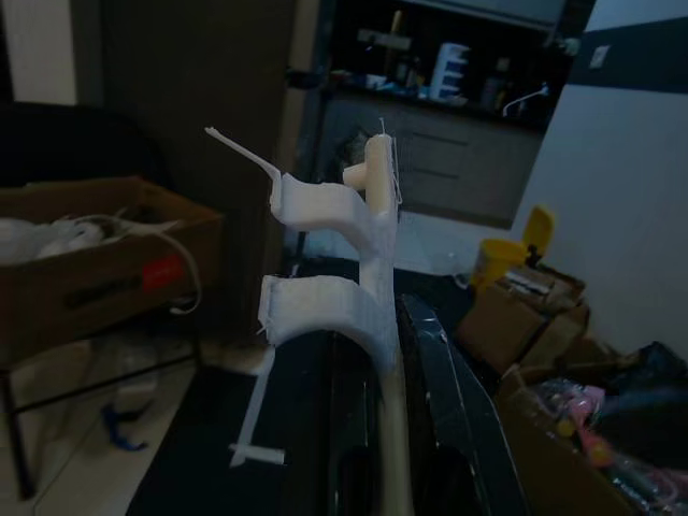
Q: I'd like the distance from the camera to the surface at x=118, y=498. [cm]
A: Approx. 84.5 cm.
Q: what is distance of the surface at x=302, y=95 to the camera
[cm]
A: Approx. 103.8 cm.
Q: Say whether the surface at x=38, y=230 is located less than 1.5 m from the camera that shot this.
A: Yes.
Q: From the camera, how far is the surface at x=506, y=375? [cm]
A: Approx. 105.4 cm.
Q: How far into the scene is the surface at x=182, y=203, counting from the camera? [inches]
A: Approx. 37.8 in.
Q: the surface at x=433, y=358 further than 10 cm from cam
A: No.
